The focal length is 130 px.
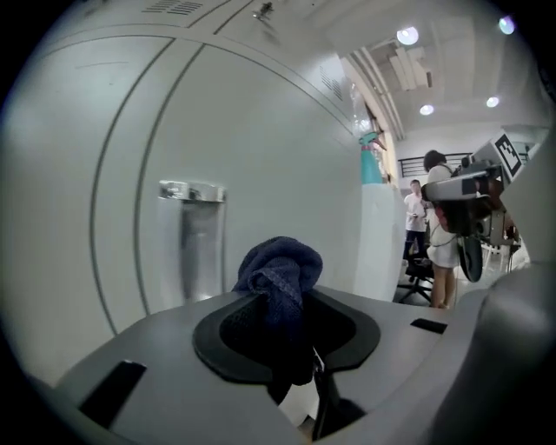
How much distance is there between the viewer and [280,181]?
11.6 cm

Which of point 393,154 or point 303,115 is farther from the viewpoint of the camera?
point 393,154

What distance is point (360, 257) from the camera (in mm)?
243

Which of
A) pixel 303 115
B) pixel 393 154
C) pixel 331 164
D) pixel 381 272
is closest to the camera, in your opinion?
pixel 303 115

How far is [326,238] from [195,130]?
0.567 ft

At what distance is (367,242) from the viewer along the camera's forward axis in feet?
0.790

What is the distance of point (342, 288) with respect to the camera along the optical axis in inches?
8.27

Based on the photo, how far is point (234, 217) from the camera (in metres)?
0.094

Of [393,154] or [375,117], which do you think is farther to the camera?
[393,154]

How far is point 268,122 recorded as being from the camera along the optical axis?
10.4 cm

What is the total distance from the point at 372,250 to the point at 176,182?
313mm

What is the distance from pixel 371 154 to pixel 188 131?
440 millimetres

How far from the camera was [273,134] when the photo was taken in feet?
0.355

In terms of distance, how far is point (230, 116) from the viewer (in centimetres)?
8.4

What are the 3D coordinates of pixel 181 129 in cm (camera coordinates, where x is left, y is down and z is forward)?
(6.7, -6.3, 6.5)

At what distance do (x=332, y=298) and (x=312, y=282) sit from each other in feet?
0.073

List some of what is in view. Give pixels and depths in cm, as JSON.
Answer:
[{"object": "cloth", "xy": [280, 274], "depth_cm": 9.2}, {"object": "handle", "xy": [194, 239], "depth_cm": 7.8}]

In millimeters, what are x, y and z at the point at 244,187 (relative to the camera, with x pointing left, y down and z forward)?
(27, -26, 97)
